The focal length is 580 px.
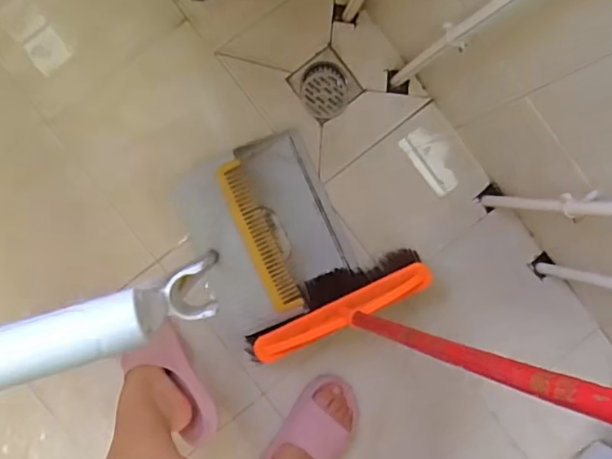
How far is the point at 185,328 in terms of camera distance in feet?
3.252

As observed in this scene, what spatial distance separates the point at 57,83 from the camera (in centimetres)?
96.1

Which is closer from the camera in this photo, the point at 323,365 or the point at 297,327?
the point at 297,327

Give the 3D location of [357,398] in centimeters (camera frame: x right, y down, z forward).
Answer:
(9.4, 30.6, 105.5)

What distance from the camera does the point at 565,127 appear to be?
0.781 meters

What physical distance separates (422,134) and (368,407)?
0.505 metres

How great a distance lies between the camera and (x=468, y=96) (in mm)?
962

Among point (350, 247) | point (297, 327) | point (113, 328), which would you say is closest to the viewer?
point (113, 328)

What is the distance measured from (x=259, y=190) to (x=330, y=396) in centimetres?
38.0

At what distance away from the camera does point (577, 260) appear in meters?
1.041

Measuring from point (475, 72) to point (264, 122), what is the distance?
0.362m

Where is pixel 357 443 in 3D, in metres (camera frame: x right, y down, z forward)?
(0.093, 0.391, 1.065)

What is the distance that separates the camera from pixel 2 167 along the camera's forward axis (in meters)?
0.965

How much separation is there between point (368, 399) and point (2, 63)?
853 mm

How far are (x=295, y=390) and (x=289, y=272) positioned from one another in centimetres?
22.1

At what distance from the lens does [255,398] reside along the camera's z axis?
1052 mm

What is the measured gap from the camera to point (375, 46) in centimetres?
105.0

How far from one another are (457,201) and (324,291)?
0.302 metres

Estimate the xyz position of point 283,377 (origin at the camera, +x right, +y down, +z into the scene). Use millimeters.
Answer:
(-41, 269, 1056)

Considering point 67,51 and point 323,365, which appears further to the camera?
point 323,365

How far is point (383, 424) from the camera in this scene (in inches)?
41.89

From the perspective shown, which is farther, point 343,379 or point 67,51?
point 343,379

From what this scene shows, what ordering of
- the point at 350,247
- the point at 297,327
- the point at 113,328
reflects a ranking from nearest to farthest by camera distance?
the point at 113,328, the point at 297,327, the point at 350,247
